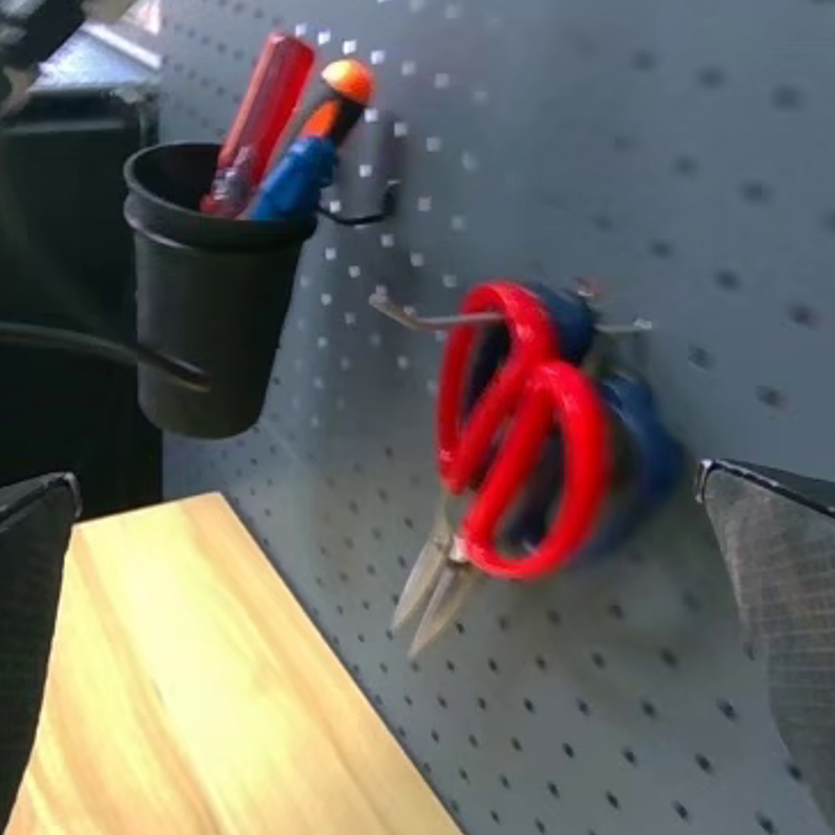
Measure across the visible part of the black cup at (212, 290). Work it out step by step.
Actual span: about 6.6 cm
Edges: (138, 294), (291, 286)
Span in pixels = sqrt((291 - 138)^2 + (294 - 286)^2) = 153 px
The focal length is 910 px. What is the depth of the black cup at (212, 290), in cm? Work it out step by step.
Distance = focal length * actual span / span in pixels = 910 * 6.6 / 153 = 39.3 cm
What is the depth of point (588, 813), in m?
0.336
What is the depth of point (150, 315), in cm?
39.2
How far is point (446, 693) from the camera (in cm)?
42.0
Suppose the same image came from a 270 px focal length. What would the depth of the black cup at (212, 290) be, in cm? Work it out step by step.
Distance = focal length * actual span / span in pixels = 270 * 6.6 / 153 = 11.6 cm
